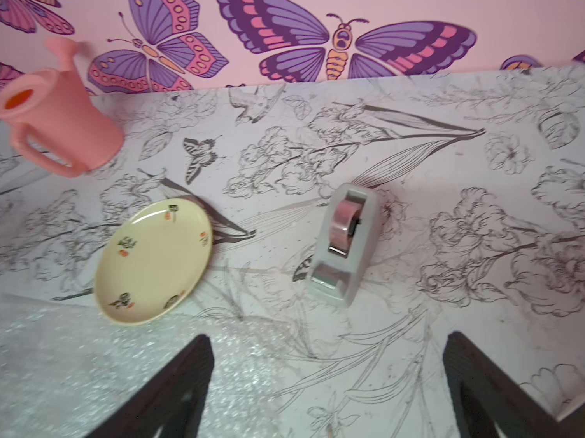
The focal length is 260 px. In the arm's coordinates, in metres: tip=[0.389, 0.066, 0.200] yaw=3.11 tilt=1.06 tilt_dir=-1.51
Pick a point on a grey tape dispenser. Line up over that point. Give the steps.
Grey tape dispenser: at (346, 246)
Where the gripper would land: (361, 373)
Gap right in the picture ≈ -0.005 m
Gap up in the picture ≈ 0.102 m
Picture right, in the arm's axes = (cos(yaw), sin(yaw)) = (cos(3.11), sin(3.11)) = (-1.000, 0.032)
Picture up, in the arm's axes = (-sin(yaw), cos(yaw)) = (-0.032, -1.000)
Move = gap right * picture right + gap up * picture up = -0.005 * (-1.000, 0.032) + 0.102 * (-0.032, -1.000) = (0.002, -0.102) m
Target = tip + move = (0.389, 0.066) + (0.002, -0.102) = (0.391, -0.036) m
Distance to move = sqrt(0.002^2 + (-0.102)^2) = 0.102 m
Lined up before the move (within 0.02 m)? 0.102 >= 0.02, so no
